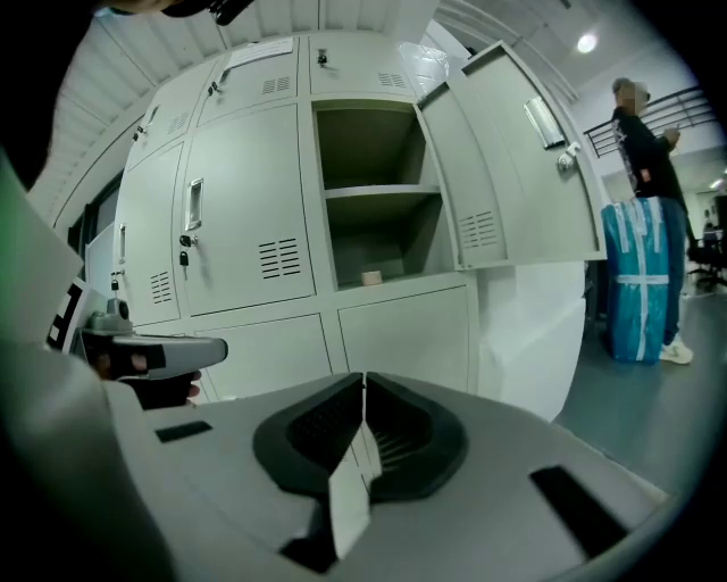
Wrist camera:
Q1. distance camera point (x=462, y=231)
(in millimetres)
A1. 305

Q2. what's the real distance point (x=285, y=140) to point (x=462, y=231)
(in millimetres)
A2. 391

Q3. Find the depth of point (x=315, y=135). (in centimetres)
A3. 26.6

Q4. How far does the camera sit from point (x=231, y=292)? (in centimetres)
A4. 25.6

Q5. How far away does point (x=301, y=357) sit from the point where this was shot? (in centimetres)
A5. 28.0

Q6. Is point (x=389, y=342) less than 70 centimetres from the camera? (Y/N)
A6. Y.

